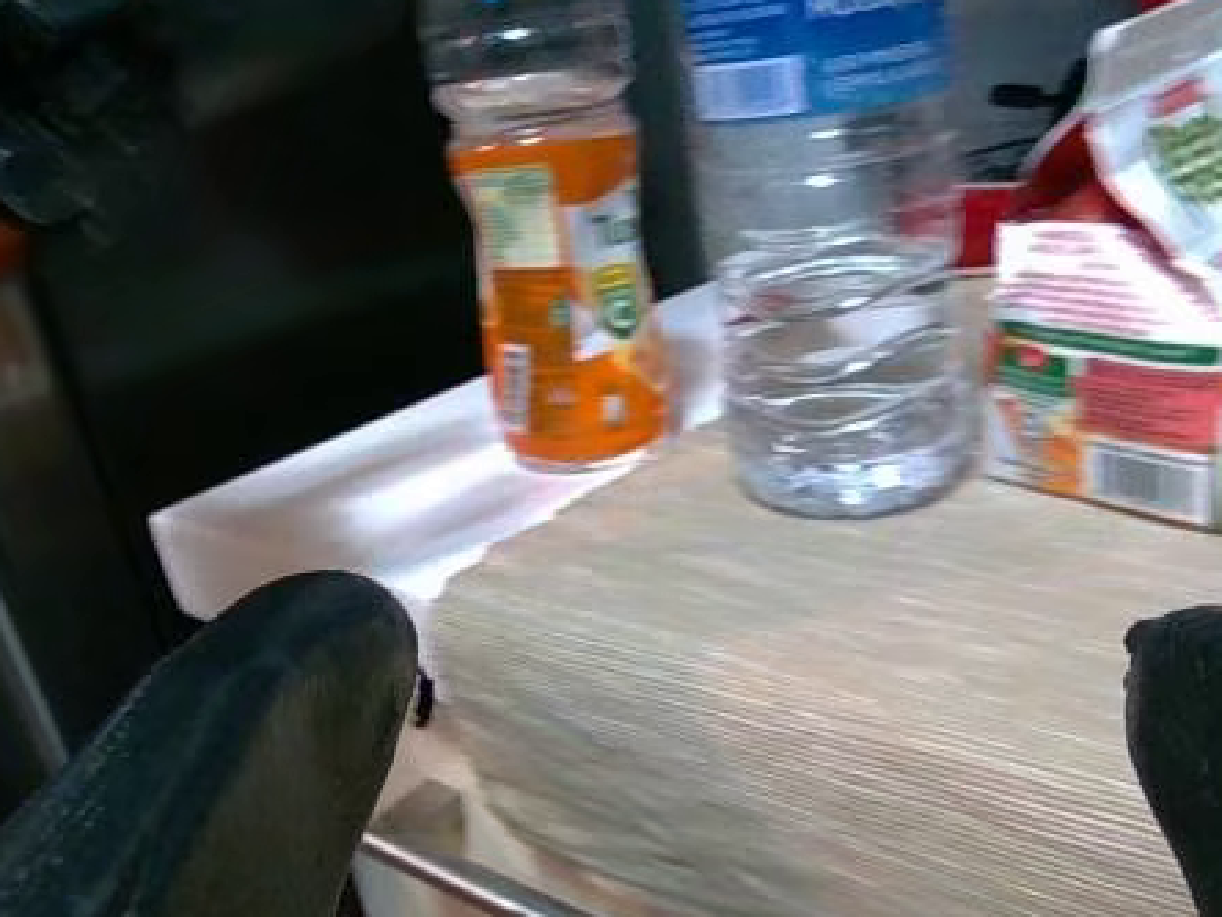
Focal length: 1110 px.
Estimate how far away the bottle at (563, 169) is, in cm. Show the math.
Real size ≈ 5.2 cm
Edge pixels: (460, 188), (634, 157)
Size in the image = √((634 - 460)² + (188 - 157)²) = 177 px
Distance = focal length · real size / size in the image = 1110 · 5.2 / 177 = 32.6 cm
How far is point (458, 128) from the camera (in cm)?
31.8
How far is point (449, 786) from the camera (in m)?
0.338
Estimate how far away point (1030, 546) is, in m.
0.262
